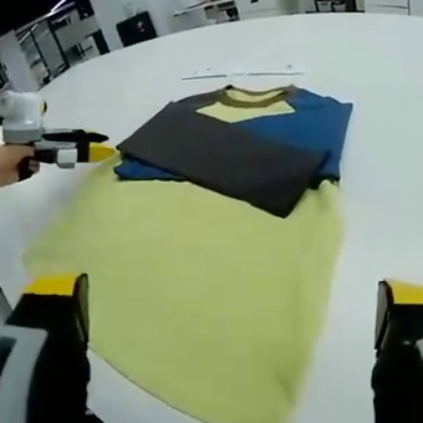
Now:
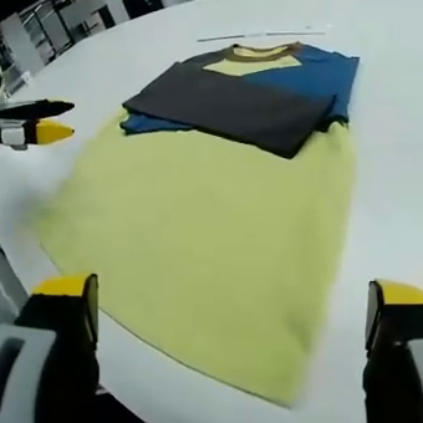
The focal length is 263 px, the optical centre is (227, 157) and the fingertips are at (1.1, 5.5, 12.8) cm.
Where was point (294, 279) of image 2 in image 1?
[281, 339]
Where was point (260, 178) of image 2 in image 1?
[253, 238]
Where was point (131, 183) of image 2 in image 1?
[123, 232]
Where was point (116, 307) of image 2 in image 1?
[113, 354]
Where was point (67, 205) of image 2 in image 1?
[62, 249]
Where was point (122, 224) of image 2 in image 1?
[114, 272]
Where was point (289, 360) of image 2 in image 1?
[271, 406]
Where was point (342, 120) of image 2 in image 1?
[334, 178]
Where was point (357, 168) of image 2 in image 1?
[345, 226]
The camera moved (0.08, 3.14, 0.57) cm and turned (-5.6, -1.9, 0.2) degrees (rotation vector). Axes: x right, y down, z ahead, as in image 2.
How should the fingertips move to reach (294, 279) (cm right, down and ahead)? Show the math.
In image 1: (281, 339)
Lens distortion: too large to triangulate
Depth ≈ 15.7 cm
Right of the camera ≈ 4.4 cm
Down from the camera ≈ 8.1 cm
From the fingertips = (right, down, depth) - fingertips = (4.4, 8.1, 15.7) - (1.1, 5.5, 12.8) = (3.3, 2.6, 2.9) cm
Would closing now pinch that exact spot? no
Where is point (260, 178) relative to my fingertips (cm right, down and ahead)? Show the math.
In image 1: (253, 238)
Lens distortion: too large to triangulate
Depth ≈ 22.8 cm
Right of the camera = (x - centre x) × depth / focal length = (260 - 227) × 22.8 / 263 = 2.9 cm
Down from the camera = (y - centre y) × depth / focal length = (178 - 157) × 22.8 / 263 = 1.8 cm
From the fingertips = (right, down, depth) - fingertips = (2.9, 1.8, 22.8) - (1.1, 5.5, 12.8) = (1.8, -3.7, 10.0) cm
Would closing now pinch that exact spot? no
